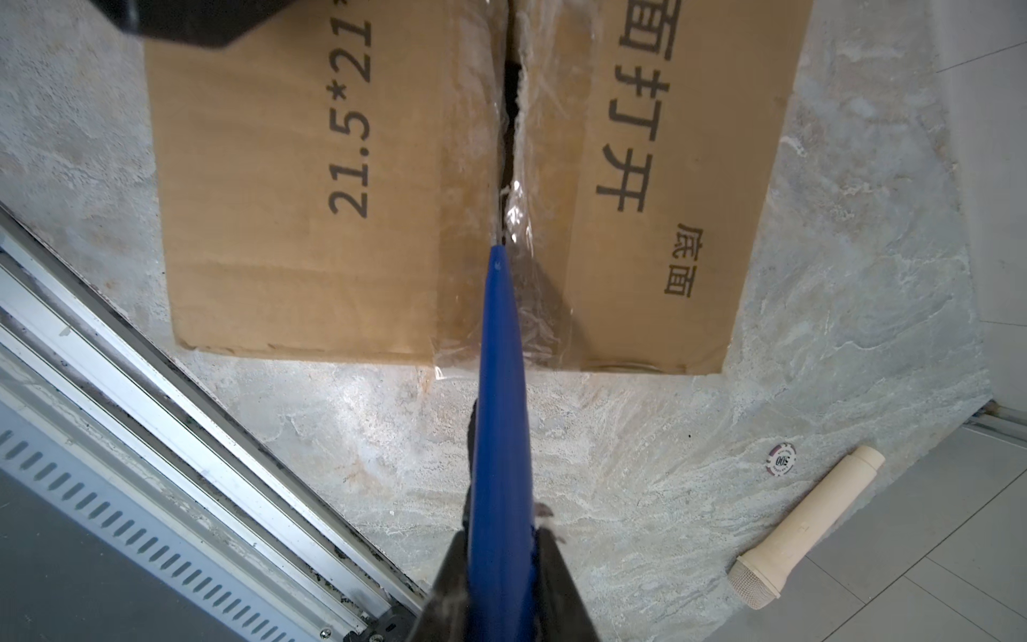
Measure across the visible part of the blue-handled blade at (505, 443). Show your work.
Physical span ≈ 1.3 cm
Edge pixels: (475, 443), (529, 443)
Span in pixels = 529 - 475 = 54 px
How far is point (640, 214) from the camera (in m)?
0.135
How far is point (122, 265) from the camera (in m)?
0.256
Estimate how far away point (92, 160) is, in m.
0.239
